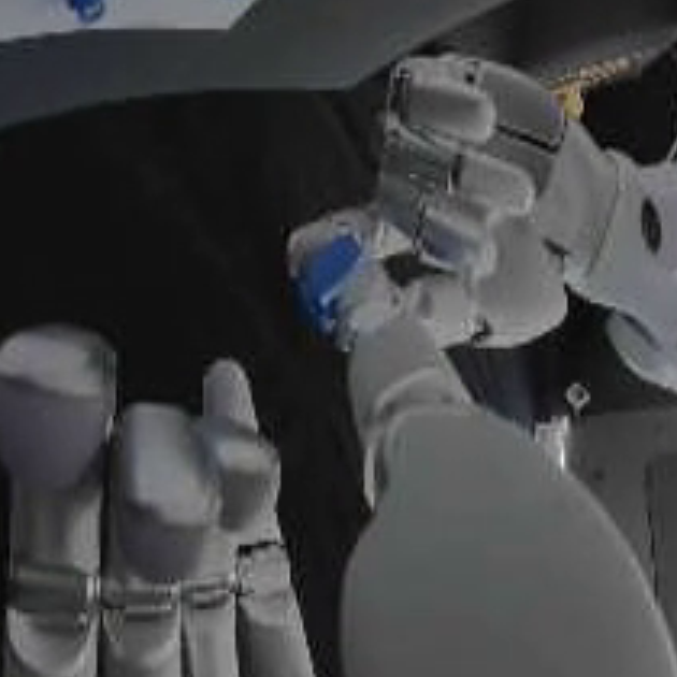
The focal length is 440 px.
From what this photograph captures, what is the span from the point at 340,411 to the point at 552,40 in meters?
1.094

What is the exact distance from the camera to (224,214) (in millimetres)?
865

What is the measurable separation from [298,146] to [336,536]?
79.5cm

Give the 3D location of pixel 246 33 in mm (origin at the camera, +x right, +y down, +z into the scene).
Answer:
(-79, -227, 371)

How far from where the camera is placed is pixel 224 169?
889mm

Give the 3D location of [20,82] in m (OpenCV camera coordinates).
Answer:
(-0.202, -0.149, 0.232)

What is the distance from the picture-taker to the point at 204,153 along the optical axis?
2.796 ft

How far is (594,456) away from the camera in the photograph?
249.6cm

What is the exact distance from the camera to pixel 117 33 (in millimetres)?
261

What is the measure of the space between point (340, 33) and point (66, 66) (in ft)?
1.028

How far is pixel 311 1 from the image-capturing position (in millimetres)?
371

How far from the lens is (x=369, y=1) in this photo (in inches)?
16.61

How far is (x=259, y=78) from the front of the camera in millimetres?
490

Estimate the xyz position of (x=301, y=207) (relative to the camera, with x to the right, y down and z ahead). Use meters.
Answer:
(-0.089, -0.262, 1.081)

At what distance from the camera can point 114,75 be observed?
1.003 feet

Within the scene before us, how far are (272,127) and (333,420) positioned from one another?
0.600 metres
